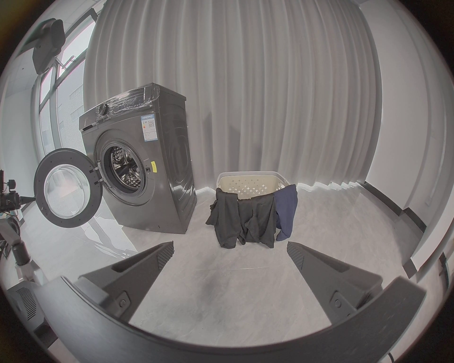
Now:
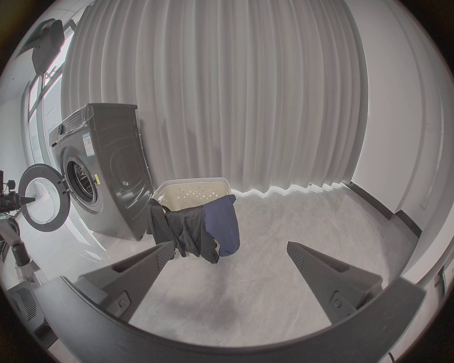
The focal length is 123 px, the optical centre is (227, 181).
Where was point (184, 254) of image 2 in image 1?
[242, 242]
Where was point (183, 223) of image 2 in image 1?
[254, 210]
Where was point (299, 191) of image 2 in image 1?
[322, 188]
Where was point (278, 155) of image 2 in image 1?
[308, 154]
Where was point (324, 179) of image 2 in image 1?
[343, 178]
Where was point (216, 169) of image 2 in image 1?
[254, 166]
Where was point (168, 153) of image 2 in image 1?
[209, 148]
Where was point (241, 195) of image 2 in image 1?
hidden
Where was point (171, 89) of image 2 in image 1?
[217, 86]
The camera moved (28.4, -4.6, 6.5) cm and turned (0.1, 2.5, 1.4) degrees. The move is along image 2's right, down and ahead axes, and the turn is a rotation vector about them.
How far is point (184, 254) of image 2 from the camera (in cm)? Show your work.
In image 1: (242, 242)
Lens distortion: too large to triangulate
Depth by eye ≈ 53.8 cm
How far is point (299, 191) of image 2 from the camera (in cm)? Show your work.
In image 1: (322, 188)
Lens distortion: too large to triangulate
Depth by eye ≈ 117.6 cm
